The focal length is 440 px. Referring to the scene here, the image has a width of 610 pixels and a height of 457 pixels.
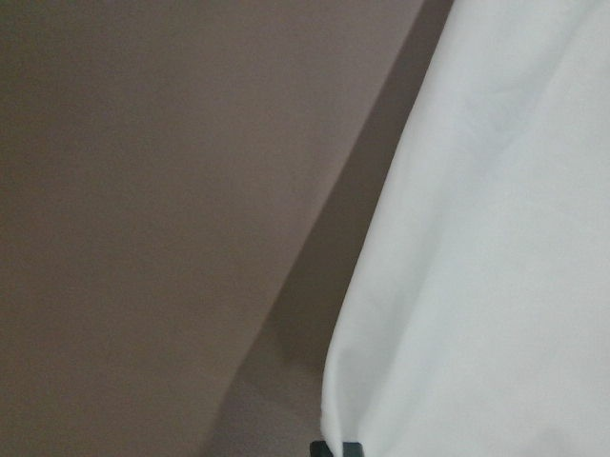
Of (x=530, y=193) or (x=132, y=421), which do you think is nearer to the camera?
(x=132, y=421)

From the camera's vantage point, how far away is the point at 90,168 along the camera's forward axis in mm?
183

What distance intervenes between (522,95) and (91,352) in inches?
8.75

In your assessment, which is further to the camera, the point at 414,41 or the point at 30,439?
the point at 414,41

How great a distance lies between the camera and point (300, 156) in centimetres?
19.6

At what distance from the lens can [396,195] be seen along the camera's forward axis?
19.1 cm

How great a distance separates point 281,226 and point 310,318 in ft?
0.14

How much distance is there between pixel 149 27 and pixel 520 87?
17.0cm

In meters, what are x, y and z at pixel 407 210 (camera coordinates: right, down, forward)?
(0.044, -0.009, 0.191)

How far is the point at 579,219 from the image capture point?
0.21 meters

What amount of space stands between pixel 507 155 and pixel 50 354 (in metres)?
0.22

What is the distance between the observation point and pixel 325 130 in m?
0.20

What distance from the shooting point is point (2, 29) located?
18.0 cm

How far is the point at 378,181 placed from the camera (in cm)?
20.1

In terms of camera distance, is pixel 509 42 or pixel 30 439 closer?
pixel 30 439

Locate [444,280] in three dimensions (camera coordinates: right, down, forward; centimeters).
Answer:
(6.2, 2.2, 19.6)

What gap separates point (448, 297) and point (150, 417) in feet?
0.45

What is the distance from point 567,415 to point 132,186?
0.729 ft

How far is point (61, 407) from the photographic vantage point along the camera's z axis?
6.99 inches

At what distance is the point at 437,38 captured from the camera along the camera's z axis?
0.21m

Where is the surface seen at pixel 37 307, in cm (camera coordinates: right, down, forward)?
(-10.8, 3.1, 17.8)
